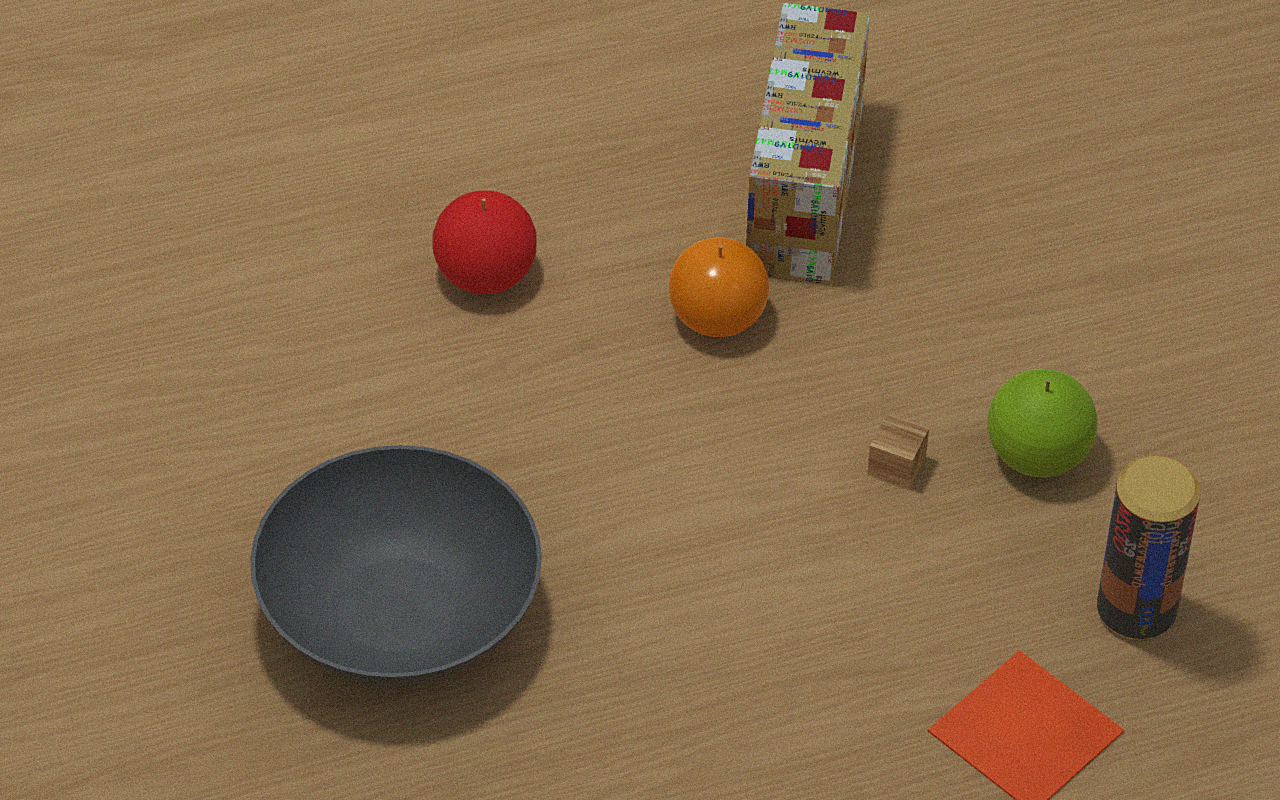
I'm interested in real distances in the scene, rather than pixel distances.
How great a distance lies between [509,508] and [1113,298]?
0.48m

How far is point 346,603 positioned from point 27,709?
21.8cm

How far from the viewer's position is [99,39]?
2978mm

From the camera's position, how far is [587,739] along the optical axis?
101.70 inches

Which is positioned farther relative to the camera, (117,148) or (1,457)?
(117,148)

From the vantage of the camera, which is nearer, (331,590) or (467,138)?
(331,590)

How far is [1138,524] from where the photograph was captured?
8.354ft

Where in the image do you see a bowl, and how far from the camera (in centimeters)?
(396,564), 266.6 centimeters

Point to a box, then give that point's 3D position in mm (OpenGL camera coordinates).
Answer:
(807, 142), at (116, 178, -2781)

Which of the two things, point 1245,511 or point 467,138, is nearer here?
point 1245,511

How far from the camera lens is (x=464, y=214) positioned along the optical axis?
2783mm

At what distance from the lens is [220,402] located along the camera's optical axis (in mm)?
2758

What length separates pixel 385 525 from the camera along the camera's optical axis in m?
2.68

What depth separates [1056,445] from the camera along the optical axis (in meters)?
2.68

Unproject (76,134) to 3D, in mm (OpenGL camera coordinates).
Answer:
(-408, 192, -2916)

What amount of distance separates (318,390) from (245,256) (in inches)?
5.33

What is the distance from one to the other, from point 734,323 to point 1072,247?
0.869 feet

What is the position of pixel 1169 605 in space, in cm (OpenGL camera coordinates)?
(34.4, -13.3, -261.5)

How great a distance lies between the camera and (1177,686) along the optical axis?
8.583ft
